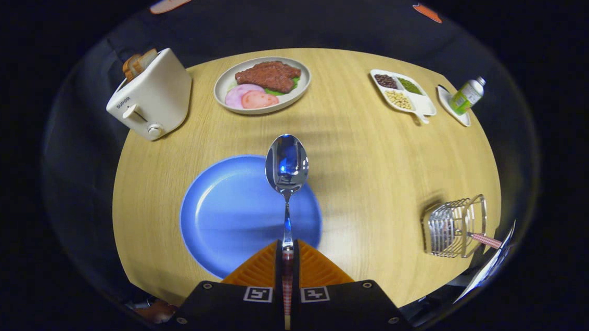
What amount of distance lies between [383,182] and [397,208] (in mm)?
55

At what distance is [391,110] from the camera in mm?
297

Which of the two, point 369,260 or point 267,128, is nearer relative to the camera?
point 369,260

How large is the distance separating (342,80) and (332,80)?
25 millimetres

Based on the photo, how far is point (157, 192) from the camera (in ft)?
0.850

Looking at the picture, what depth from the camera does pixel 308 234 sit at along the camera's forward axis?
21.0 cm

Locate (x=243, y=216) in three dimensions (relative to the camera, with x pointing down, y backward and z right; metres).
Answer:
(0.084, -0.229, -0.074)

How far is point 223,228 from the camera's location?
22.2 cm

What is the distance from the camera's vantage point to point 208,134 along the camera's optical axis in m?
0.295

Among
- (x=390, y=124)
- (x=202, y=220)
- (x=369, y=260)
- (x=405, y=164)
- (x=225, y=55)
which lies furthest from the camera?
(x=225, y=55)

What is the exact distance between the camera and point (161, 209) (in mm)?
245

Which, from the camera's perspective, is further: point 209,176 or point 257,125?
point 257,125

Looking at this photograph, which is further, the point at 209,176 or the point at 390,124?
the point at 390,124

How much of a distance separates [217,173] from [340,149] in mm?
198

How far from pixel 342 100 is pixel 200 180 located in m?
0.307

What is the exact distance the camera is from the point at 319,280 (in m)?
0.076

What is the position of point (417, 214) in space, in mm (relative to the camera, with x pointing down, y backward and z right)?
(90, -219, 205)

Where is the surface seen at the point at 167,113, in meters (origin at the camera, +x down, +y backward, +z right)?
(-0.124, -0.253, -0.248)

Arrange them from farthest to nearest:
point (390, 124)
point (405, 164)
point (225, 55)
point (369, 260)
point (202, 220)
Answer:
point (225, 55)
point (390, 124)
point (405, 164)
point (202, 220)
point (369, 260)

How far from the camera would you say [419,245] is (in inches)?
7.77

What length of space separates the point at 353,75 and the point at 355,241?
0.407m

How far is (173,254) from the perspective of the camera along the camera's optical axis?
21.2 cm

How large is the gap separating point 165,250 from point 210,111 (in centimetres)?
34.3
